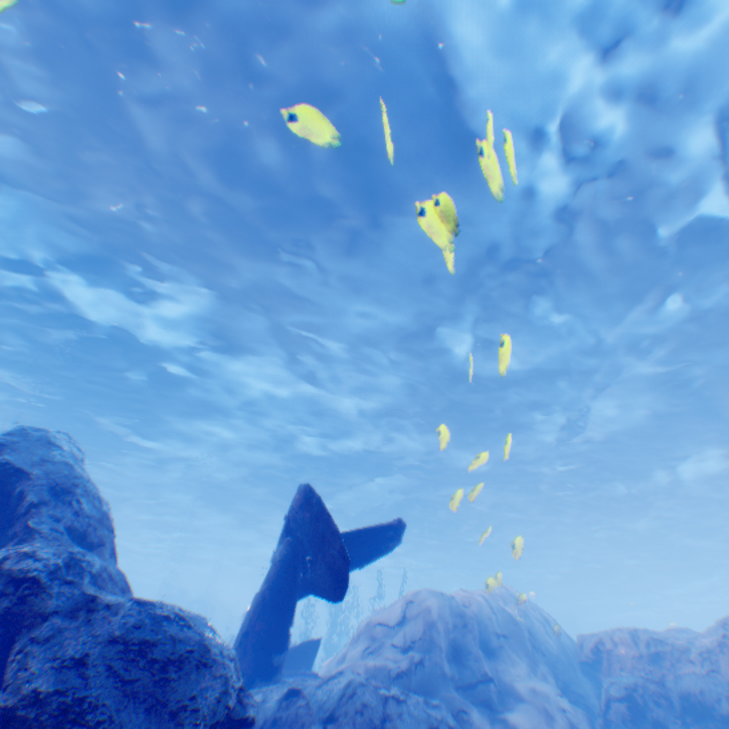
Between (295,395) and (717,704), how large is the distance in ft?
56.5

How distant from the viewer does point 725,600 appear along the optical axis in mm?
47853

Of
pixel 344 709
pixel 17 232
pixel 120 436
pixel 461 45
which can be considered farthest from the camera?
pixel 120 436

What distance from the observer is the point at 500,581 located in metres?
17.5

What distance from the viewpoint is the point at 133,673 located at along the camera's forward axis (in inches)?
159

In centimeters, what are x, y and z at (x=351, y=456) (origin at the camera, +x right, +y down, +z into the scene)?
(-77, 559, 2537)

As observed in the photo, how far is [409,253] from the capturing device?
44.6 ft

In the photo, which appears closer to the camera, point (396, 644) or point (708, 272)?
point (396, 644)

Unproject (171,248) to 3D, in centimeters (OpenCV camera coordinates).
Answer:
(-627, -373, 1427)

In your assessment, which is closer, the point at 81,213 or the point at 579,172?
the point at 579,172

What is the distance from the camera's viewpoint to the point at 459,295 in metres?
14.7

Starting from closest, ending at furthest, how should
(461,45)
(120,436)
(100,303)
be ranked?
(461,45), (100,303), (120,436)

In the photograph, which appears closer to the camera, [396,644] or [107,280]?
[396,644]

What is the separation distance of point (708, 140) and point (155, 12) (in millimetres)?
12758

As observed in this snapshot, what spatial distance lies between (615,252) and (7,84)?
16590 millimetres

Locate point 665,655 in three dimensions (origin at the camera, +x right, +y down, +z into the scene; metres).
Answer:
(8.45, 8.15, 11.31)

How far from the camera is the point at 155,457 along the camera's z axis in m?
27.9

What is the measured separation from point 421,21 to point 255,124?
14.6 feet

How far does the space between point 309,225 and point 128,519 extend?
38.3 metres

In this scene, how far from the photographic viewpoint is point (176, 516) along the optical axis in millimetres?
37837

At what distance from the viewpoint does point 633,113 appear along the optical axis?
999cm

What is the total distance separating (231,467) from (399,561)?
25498 mm

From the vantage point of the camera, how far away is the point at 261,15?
9287mm
